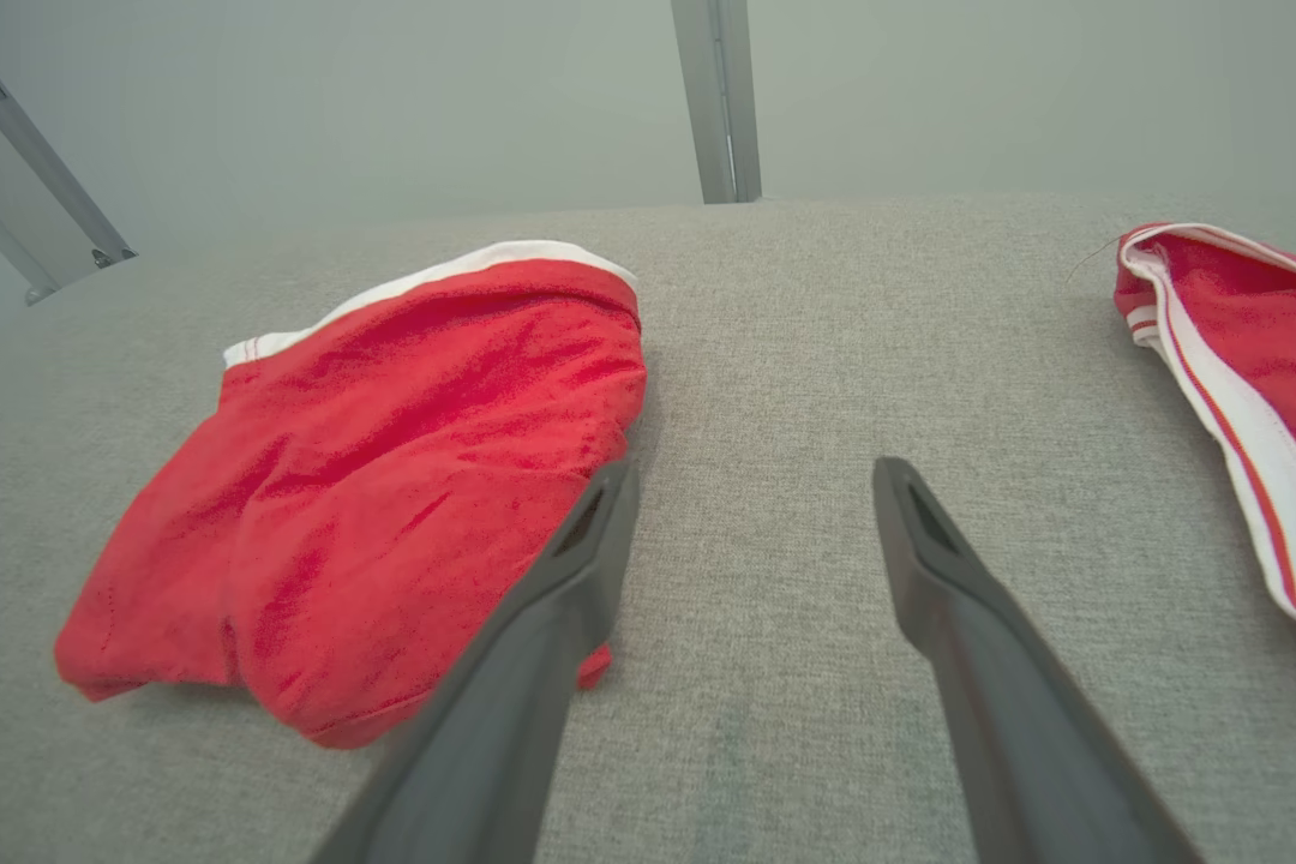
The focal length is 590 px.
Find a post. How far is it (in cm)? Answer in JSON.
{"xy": [717, 97], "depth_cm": 63.5}
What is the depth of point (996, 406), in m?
0.221
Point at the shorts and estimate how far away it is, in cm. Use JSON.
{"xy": [375, 480], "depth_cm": 17.1}
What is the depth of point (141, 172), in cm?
80.8
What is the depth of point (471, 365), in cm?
20.2
